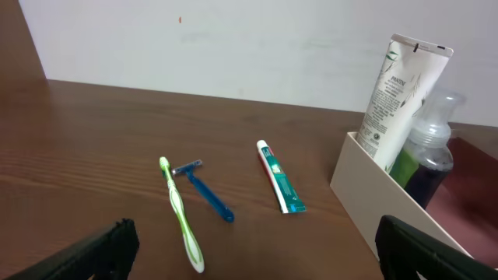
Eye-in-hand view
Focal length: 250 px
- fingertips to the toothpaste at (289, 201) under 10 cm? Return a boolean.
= False
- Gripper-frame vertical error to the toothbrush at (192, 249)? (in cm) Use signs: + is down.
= 13.9
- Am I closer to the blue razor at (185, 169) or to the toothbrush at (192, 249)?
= toothbrush
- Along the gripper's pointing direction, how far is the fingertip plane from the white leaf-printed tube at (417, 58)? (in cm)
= 18.6
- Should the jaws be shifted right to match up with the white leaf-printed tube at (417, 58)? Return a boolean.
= True
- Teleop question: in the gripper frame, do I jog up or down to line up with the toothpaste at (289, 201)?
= down
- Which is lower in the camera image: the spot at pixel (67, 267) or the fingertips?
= The spot at pixel (67, 267)
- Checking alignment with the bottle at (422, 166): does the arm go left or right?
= right
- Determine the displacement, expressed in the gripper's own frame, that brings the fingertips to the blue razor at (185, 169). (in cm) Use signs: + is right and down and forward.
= [-9.6, 13.0, 24.3]
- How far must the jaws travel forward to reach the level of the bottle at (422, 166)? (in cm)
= 15.9
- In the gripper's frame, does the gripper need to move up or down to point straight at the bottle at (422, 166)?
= down
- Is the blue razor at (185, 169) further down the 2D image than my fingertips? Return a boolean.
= False
